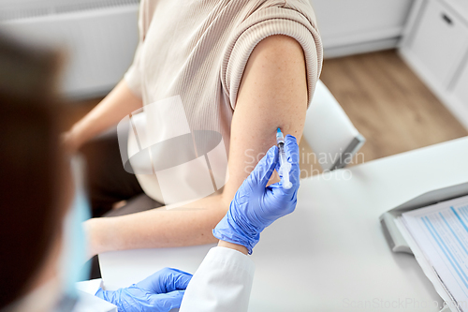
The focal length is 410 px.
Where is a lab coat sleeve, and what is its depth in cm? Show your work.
Location: (220, 283)
Edge pixels: (180, 311), (249, 258)
Apparent size = √((249 - 180)² + (311 - 258)²) = 87 px
Physical size ≈ 13.2 cm
Depth = focal length × physical size / apparent size = 410 × 13.2 / 87 = 62.2 cm
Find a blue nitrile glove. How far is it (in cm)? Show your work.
Location: (260, 200)
Edge pixels: (230, 242), (297, 142)
Apparent size = √((297 - 230)² + (242 - 142)²) = 120 px
Physical size ≈ 18.6 cm
Depth = focal length × physical size / apparent size = 410 × 18.6 / 120 = 63.6 cm
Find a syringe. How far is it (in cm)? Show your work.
Location: (283, 160)
Edge pixels: (278, 128), (287, 188)
Apparent size = √((287 - 278)² + (188 - 128)²) = 61 px
Physical size ≈ 9.0 cm
Depth = focal length × physical size / apparent size = 410 × 9.0 / 61 = 60.5 cm
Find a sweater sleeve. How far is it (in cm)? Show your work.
Location: (264, 30)
Edge pixels: (222, 65), (315, 27)
Apparent size = √((315 - 222)² + (65 - 27)²) = 100 px
Physical size ≈ 14.8 cm
Depth = focal length × physical size / apparent size = 410 × 14.8 / 100 = 60.7 cm
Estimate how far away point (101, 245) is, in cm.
72.3
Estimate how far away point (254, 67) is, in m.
0.603
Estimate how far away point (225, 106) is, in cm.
69.1
